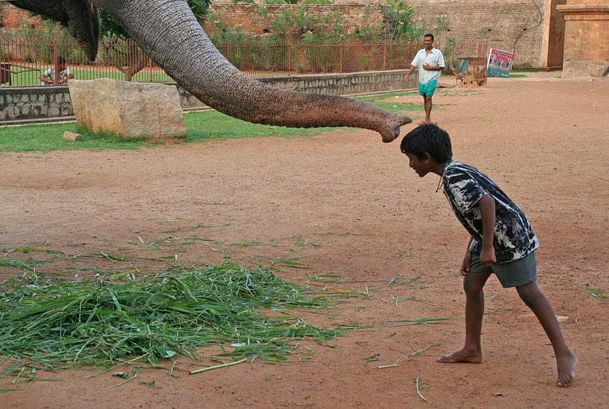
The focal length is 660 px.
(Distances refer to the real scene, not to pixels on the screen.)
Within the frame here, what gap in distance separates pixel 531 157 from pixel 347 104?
8279 millimetres

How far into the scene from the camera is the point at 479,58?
29.0 meters

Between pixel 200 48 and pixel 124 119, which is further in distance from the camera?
pixel 124 119

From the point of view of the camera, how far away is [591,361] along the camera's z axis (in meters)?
3.52

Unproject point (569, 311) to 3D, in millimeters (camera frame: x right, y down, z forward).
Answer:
(1736, 705, 4320)

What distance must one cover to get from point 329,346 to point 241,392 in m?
0.74

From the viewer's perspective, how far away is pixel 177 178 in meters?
8.90

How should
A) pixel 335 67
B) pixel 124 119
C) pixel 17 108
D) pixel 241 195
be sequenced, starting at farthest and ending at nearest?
pixel 335 67
pixel 17 108
pixel 124 119
pixel 241 195

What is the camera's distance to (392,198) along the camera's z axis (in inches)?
309

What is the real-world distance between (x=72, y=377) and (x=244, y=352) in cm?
88

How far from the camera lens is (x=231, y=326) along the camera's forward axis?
3.96 meters

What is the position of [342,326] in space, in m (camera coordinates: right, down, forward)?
(0.23, 0.74, 4.00)

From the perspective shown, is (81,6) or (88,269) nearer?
(81,6)

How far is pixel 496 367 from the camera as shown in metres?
3.47

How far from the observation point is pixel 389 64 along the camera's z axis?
1053 inches

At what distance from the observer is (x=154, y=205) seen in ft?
24.0

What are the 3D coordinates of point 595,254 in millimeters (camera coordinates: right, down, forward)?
(2462, 424, 5570)

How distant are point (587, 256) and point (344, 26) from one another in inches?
1099

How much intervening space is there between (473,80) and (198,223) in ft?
65.7

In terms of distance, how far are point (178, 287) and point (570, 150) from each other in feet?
28.7

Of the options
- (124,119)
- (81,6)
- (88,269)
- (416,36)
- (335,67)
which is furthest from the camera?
(416,36)

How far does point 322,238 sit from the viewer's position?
6.09m

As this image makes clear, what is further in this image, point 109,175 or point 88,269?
point 109,175
